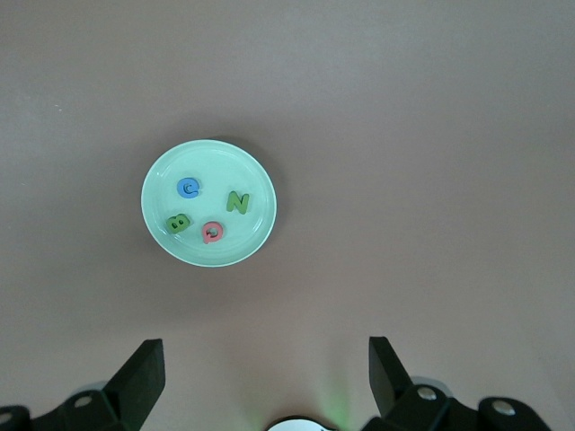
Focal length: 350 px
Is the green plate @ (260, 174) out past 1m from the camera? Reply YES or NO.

NO

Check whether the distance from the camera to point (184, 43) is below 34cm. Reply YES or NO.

NO

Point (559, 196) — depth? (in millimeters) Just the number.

574

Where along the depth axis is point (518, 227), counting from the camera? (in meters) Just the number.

0.590

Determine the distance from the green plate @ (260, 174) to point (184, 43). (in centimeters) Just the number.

20.4

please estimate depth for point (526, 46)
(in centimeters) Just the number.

49.2

